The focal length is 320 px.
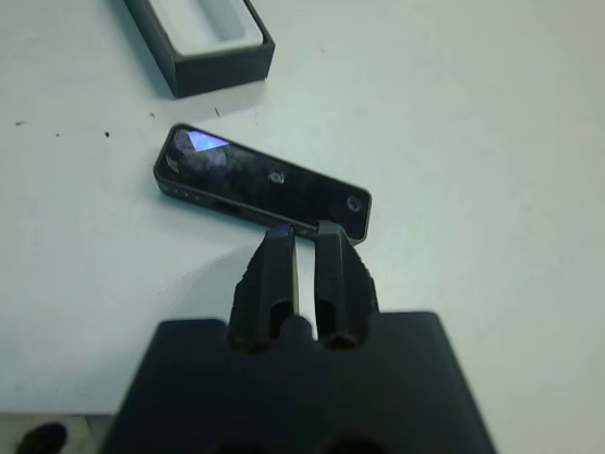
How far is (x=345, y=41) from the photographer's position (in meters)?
0.201

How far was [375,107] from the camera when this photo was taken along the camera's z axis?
191 millimetres

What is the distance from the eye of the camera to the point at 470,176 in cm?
19.6

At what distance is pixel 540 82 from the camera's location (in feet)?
0.833

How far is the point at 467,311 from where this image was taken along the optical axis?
0.534 ft

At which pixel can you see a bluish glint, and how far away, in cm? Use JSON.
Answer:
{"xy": [205, 140], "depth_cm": 13.2}

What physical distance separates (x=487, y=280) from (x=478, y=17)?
0.212 m

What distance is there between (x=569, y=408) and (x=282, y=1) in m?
0.277

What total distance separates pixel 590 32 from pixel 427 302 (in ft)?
1.168

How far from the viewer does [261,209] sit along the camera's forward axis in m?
0.131

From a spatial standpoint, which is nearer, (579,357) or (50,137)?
(50,137)

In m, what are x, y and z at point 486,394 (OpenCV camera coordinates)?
(0.089, 0.081, 0.150)

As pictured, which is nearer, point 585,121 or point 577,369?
point 577,369

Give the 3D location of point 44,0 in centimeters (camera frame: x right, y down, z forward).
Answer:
(-11.7, -10.3, 14.8)

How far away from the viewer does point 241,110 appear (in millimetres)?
162

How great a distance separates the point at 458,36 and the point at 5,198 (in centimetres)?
28.4

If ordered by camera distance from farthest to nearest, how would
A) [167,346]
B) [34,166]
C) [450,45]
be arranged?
[450,45] → [34,166] → [167,346]

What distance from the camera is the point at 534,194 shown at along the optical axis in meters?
0.208
